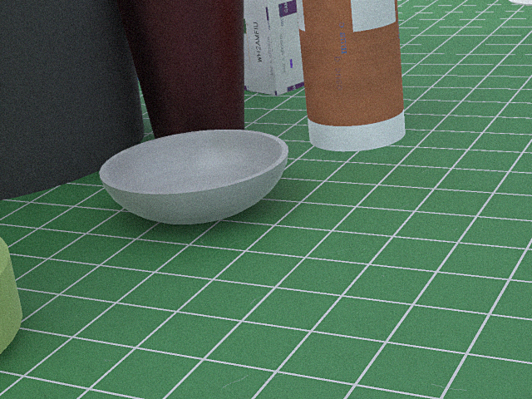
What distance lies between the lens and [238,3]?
1.860ft

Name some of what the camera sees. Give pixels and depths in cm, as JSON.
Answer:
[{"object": "bowl", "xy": [195, 171], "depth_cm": 53.7}]

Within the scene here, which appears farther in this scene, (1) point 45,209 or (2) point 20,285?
(1) point 45,209

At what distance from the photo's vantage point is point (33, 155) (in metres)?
0.552

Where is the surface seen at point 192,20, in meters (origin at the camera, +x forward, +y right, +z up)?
(0.548, -0.041, 0.099)

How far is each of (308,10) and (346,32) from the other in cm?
2.5

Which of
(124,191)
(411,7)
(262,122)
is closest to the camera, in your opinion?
(124,191)

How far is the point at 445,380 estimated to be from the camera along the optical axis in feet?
1.098

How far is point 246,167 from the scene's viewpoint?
1.735ft

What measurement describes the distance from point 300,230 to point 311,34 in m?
0.136

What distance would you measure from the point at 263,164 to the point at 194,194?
7.4 cm

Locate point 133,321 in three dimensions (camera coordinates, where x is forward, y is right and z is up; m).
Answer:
(0.400, -0.053, -0.049)

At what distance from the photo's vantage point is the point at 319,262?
433mm

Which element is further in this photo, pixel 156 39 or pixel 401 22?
pixel 401 22

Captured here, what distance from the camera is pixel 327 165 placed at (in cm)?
54.9

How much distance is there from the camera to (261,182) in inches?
18.48

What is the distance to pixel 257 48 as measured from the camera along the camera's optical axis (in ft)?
2.270

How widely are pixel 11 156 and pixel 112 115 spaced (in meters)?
0.069
